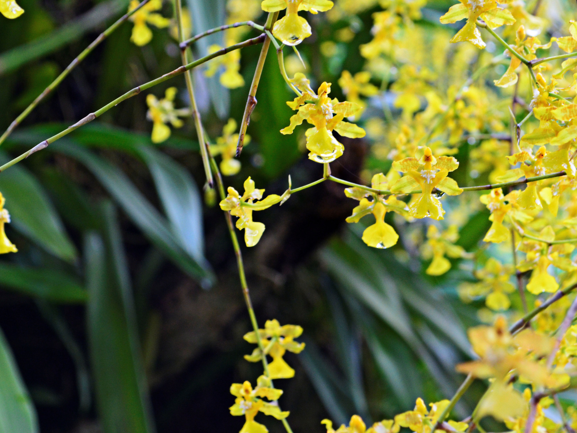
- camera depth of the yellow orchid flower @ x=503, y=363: 20 centimetres.
